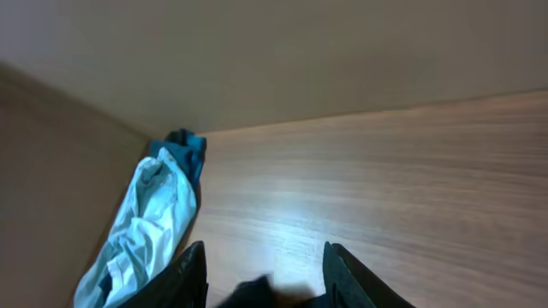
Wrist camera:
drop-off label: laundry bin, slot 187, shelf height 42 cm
Let me know whether the surface at [173, 141] is farther from the camera than 100 cm. -> No
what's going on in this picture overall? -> a wrist or hand-held camera is looking down at a brown wood-grain surface with plain walls around it. some crumpled fabric, light blue and dark blue, is lying on the left near the corner. the black tips of a gripper show along the bottom edge.
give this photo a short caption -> crumpled blue fabric in a corner
How far into the scene is the surface at [134, 108], counting from the camera in centimeters? A rough figure will do. -> 84 cm
Need the farther of the plain beige wall at [299, 51] and the surface at [493, 17] from the camera. -> The plain beige wall at [299, 51]
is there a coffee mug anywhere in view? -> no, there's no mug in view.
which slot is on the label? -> slot 187
